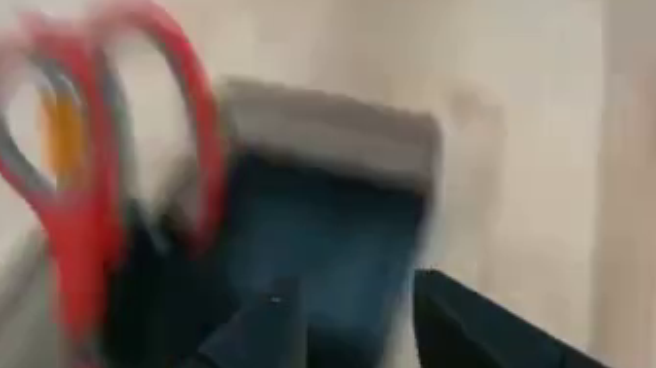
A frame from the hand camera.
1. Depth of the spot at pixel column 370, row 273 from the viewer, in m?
It's roughly 0.282m from the lens.
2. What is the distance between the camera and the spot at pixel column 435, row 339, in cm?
It's 9.3cm away.
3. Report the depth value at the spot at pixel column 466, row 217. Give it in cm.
Roughly 30.2cm.
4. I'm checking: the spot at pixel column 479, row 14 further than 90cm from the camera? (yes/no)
no
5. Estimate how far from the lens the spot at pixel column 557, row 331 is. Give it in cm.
It's roughly 26.5cm from the lens.
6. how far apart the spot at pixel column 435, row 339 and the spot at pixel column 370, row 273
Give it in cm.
Approximately 19.0cm.
